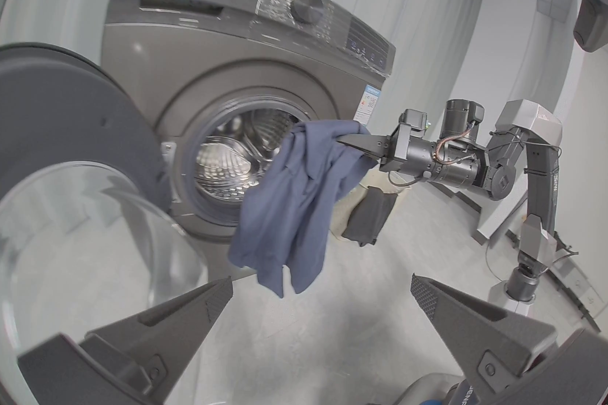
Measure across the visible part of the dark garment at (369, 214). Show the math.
True span ~ 25.7 cm
Edge pixels: (356, 241), (382, 190)
Span in the image = sqrt((382 - 356)**2 + (241 - 190)**2) = 57 px
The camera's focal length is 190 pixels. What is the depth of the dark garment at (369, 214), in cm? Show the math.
Depth = focal length * true span / span in the image = 190 * 25.7 / 57 = 85.7 cm
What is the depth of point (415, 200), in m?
1.74
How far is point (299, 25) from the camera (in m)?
0.26
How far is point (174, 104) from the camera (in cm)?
24.2
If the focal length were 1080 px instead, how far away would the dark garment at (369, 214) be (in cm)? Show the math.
Depth = focal length * true span / span in the image = 1080 * 25.7 / 57 = 486.9 cm
